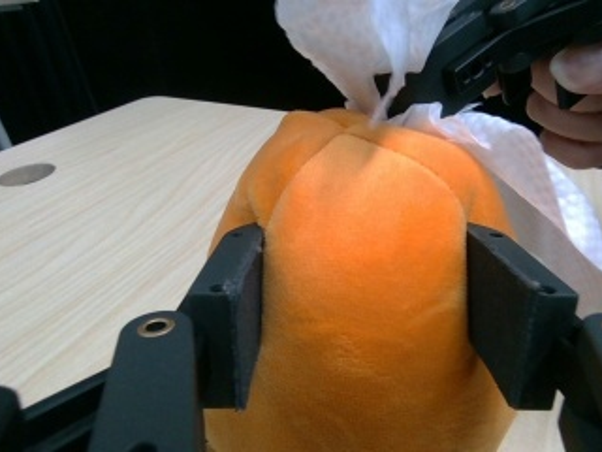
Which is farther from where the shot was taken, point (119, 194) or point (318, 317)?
point (119, 194)

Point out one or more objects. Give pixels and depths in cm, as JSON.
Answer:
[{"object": "soft orange plush pumpkin", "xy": [369, 283], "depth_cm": 8.3}]

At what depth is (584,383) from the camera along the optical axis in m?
0.062

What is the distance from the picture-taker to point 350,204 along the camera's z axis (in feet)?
0.288

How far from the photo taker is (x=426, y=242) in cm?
8.6

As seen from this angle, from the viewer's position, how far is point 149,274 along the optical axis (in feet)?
0.888

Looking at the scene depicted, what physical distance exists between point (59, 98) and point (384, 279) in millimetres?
2516

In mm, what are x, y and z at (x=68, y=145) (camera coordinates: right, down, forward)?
(-256, -88, 465)

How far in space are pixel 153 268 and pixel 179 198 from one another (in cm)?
9.2

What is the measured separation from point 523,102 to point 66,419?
20.8 centimetres

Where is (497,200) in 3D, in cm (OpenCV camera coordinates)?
(5.8, -0.8, 11.8)

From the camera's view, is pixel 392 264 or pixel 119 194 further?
pixel 119 194

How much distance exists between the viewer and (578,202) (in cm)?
12.9

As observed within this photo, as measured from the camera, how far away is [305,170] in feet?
0.309

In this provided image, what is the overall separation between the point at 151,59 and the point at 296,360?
5.276ft

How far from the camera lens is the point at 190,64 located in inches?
55.50

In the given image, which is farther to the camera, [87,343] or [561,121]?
[87,343]

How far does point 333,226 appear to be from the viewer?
0.087m
